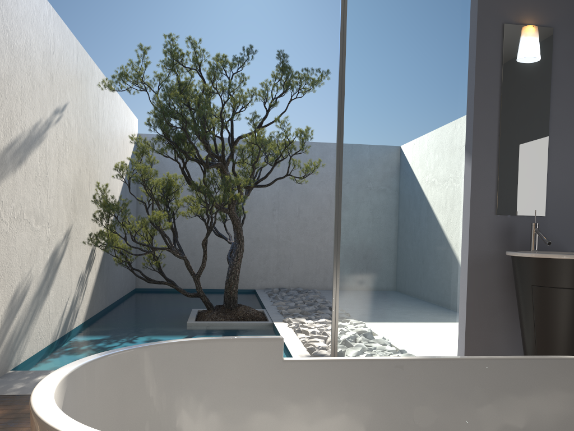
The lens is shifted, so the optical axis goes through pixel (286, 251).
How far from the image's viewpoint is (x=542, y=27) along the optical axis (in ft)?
10.9

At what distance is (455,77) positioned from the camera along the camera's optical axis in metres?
3.40

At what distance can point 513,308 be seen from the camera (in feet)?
11.2

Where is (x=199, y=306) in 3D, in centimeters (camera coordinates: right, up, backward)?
(-129, -80, -730)

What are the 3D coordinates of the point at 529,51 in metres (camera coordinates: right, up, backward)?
(1.60, 1.32, -3.27)

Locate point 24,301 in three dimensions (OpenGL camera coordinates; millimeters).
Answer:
(-2056, -392, -3882)

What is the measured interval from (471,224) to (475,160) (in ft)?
1.39

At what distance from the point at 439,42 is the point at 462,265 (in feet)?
5.02

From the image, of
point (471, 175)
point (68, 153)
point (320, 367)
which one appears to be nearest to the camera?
point (320, 367)

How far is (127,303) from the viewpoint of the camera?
740 centimetres

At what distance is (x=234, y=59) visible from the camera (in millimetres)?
5832

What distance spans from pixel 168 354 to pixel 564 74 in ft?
10.8

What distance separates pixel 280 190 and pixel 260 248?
44.5 inches

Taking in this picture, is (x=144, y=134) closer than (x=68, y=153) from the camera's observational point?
No

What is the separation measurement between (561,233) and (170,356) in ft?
9.80

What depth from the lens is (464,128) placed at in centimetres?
342

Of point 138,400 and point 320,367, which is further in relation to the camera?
point 320,367

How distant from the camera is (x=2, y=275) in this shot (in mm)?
3486

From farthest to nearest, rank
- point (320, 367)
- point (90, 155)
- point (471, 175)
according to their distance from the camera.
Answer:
point (90, 155)
point (471, 175)
point (320, 367)

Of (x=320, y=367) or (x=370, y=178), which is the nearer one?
(x=320, y=367)

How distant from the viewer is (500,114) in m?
3.33

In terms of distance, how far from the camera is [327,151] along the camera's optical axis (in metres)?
9.24

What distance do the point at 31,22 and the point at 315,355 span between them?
3.51 m
